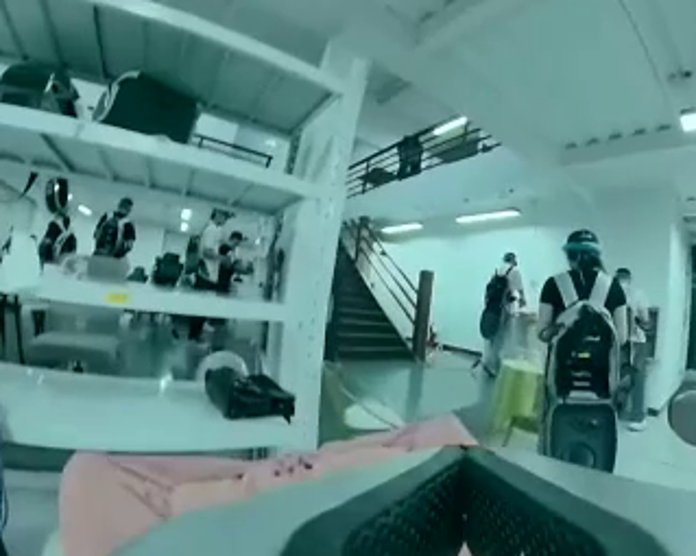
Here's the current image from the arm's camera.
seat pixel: column 199, row 485
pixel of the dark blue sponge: Dark blue sponge not found.
